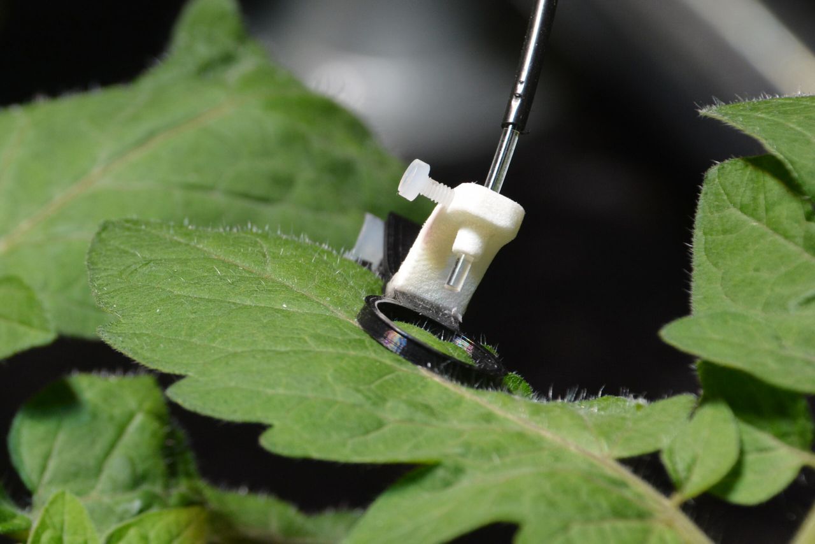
**In the real world, how wide is the white foam body?**
0.3 in

**Width of the green leaf @ <95, 446> please.**
0.7 in

**Which one is more in the foreground, the green leaf @ <95, 446> or the white foam body?**
The white foam body

**I'd like the distance from the camera to the black rubber gasket.**
4.2 in

